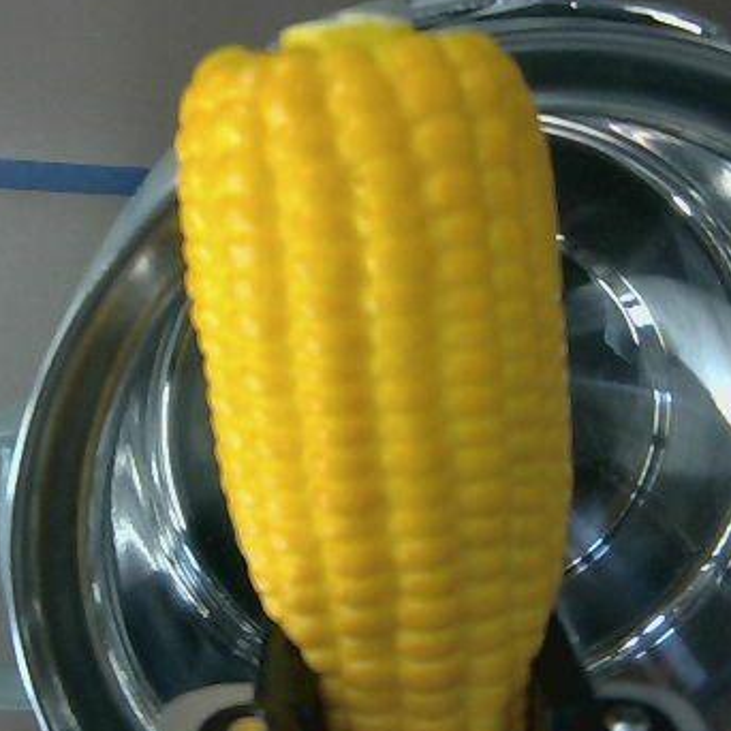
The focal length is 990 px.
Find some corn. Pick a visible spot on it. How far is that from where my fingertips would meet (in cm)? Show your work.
Where the fingertips would meet: at (404, 642), depth ≈ 16.0 cm
Corn: at (368, 199), depth ≈ 11.3 cm
Forward = object depth − fingertip depth = 11.3 − 16.0 = -4.7 cm
Right of the fingertips ≈ -0.8 cm
Down from the fingertips ≈ -6.8 cm
Total distance = √(forward² + right² + down²) = √((-4.7)² + (-0.8)² + (-6.8)²) = 8.3 cm
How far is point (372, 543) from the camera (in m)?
0.12
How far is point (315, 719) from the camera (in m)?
0.13
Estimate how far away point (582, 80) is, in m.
0.21
